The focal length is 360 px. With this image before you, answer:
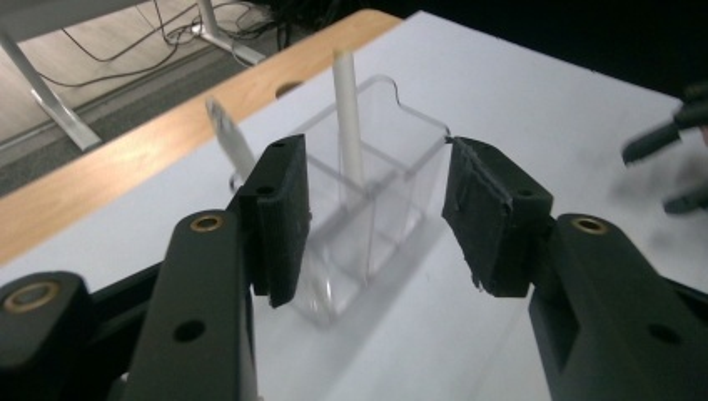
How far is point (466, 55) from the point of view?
46.0cm

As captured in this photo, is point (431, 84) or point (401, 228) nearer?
point (401, 228)

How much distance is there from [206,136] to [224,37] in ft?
5.15

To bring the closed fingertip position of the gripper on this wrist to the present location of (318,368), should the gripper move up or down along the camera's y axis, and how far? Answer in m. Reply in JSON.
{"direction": "down", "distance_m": 0.106}

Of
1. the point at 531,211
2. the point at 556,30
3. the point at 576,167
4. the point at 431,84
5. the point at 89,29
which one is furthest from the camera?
the point at 89,29

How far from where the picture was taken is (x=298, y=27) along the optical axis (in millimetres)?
1832

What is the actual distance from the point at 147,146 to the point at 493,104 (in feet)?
1.21

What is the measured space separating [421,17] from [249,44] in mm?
1428

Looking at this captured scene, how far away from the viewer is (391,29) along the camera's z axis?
54.8cm

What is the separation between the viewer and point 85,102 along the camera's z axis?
1.40 meters

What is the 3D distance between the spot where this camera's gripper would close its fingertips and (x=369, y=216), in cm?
7.8

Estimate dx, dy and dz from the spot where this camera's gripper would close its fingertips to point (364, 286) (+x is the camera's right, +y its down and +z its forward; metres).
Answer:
(0.003, 0.063, 0.141)

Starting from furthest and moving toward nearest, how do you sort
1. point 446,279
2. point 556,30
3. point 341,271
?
point 556,30 → point 446,279 → point 341,271

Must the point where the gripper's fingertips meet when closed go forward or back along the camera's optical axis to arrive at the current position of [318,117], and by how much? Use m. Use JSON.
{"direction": "forward", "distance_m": 0.107}

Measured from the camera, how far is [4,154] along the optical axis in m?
1.21

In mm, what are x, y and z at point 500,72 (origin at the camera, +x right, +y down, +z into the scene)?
(177, -155, 437)

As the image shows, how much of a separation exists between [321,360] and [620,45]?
39.27 inches

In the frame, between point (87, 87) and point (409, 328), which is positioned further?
point (87, 87)

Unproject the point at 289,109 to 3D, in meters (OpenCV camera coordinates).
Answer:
(-0.068, -0.096, 0.381)

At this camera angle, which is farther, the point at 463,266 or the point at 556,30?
the point at 556,30

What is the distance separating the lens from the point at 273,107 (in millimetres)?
383

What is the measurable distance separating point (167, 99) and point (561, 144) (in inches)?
58.25

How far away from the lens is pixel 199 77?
60.70 inches

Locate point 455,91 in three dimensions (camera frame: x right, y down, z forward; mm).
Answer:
(115, -124, 410)

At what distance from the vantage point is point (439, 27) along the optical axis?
1.661 ft

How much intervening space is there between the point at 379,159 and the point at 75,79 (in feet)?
5.92

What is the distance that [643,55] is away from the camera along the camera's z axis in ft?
2.67
